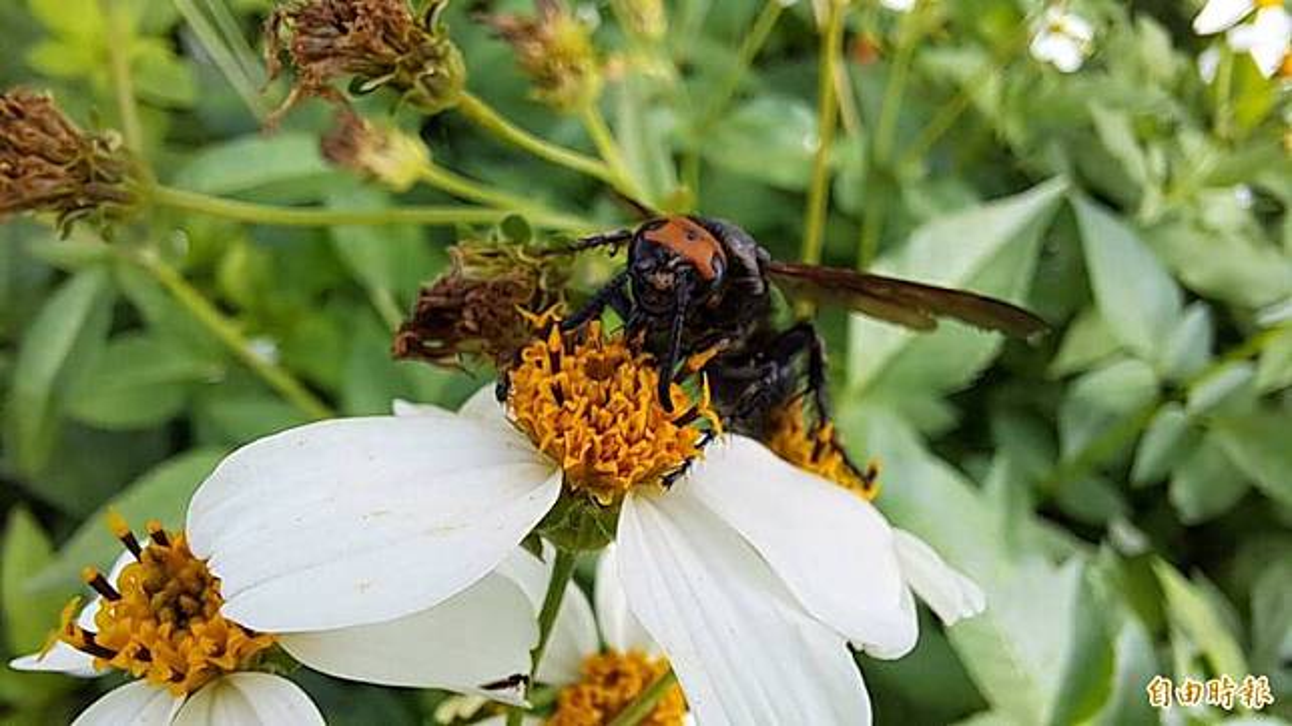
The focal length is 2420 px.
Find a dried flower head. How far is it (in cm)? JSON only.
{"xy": [482, 303], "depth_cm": 10.9}
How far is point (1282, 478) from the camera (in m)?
0.149
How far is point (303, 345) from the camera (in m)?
0.157
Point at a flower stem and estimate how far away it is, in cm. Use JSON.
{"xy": [326, 213], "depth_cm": 13.6}
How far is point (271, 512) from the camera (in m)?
0.098
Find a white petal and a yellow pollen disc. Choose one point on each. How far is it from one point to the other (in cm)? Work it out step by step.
White petal: at (366, 518), depth ≈ 9.8 cm
Yellow pollen disc: at (163, 620), depth ≈ 10.6 cm
Difference across the image ≈ 1.1 cm
Depth difference = 10.6 - 9.8 = 0.8 cm
Total distance = sqrt(difference across the image^2 + depth difference^2) = sqrt(1.1^2 + 0.8^2) = 1.4 cm
